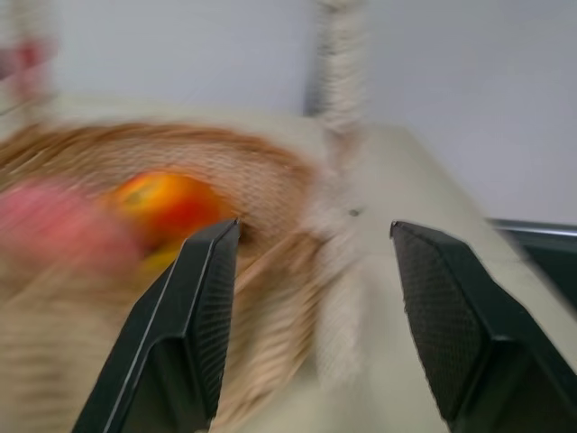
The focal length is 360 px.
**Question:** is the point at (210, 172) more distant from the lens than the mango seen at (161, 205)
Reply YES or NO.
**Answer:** YES.

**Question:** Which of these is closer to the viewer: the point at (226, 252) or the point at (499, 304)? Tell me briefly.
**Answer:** The point at (499, 304) is nearer the lens.

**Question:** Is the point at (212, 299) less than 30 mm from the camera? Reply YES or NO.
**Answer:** NO.

